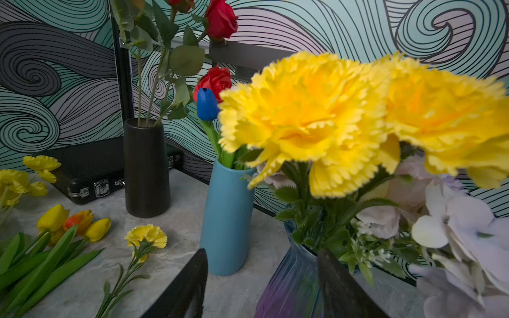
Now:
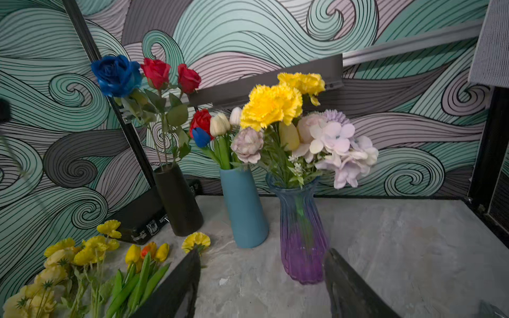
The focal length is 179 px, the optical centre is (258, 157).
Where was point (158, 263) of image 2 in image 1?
[86, 243]
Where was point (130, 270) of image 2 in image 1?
[39, 239]
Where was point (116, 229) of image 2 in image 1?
[51, 170]
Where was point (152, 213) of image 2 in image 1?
[108, 170]
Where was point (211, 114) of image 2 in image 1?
[233, 82]
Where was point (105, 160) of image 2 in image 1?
[76, 79]
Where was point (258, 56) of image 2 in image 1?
[317, 38]
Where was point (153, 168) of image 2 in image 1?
[135, 114]
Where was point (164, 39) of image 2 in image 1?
out of view
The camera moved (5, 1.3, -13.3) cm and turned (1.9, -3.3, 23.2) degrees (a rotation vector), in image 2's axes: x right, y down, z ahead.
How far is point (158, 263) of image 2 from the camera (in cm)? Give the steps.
Same point in image 1: (86, 243)
Lens distortion: small, but non-square pixels can throw off triangulation
Depth ≈ 49.6 cm
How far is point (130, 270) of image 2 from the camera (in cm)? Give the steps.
Same point in image 1: (39, 239)
Lens distortion: small, but non-square pixels can throw off triangulation
Depth ≈ 44.9 cm
